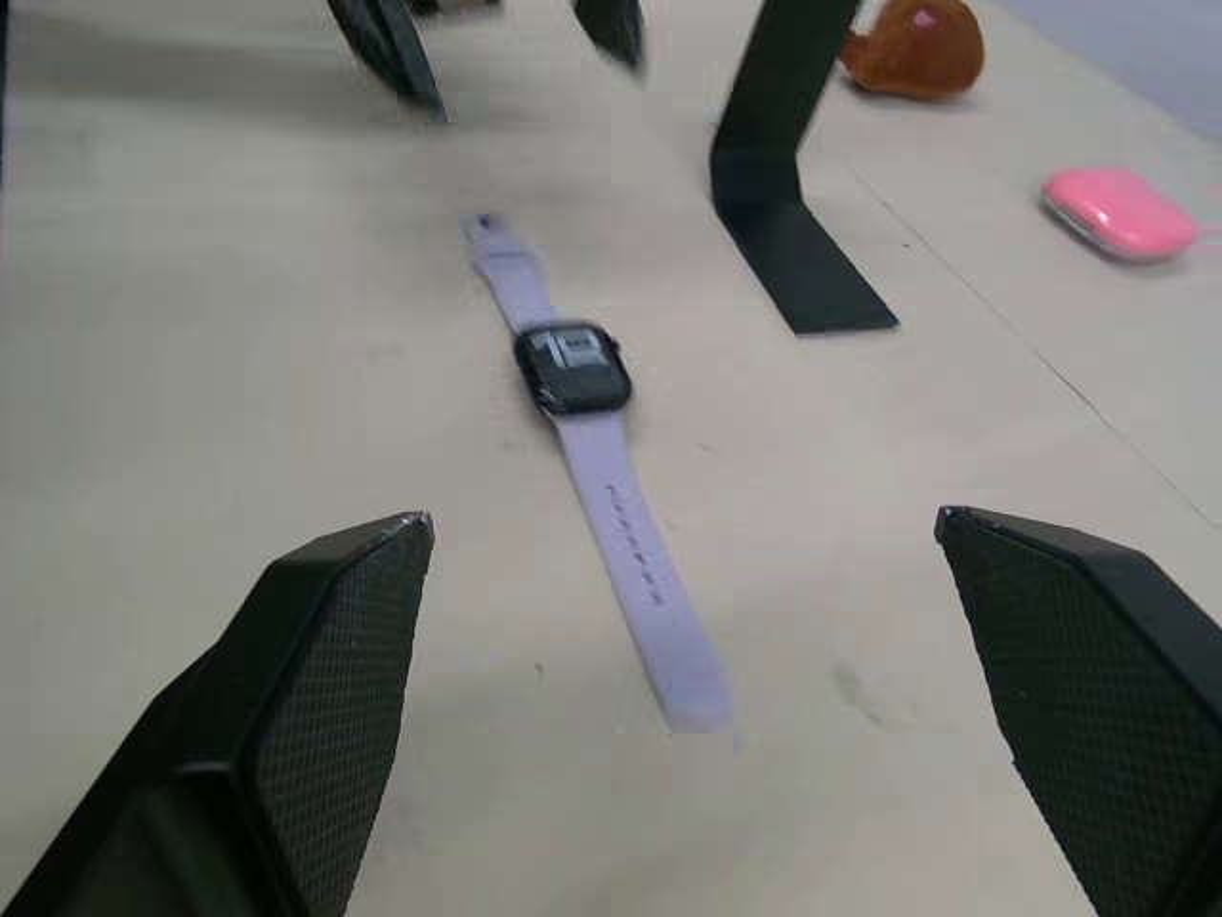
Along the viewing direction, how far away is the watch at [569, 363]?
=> 10.8 inches
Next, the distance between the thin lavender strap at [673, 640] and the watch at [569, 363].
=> 4.2 inches
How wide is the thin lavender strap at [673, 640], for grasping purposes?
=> 0.8 inches
